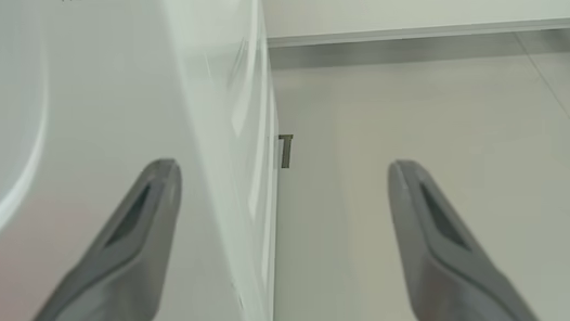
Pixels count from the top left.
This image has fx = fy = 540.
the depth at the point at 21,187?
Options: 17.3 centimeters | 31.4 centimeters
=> 31.4 centimeters
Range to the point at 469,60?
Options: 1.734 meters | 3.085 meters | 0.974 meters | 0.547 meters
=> 0.974 meters
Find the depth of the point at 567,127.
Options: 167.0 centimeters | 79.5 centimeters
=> 79.5 centimeters
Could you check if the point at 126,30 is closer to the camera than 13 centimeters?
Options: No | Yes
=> No
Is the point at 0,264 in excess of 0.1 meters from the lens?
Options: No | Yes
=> Yes
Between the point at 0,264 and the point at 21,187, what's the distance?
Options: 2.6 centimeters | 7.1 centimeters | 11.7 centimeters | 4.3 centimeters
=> 7.1 centimeters
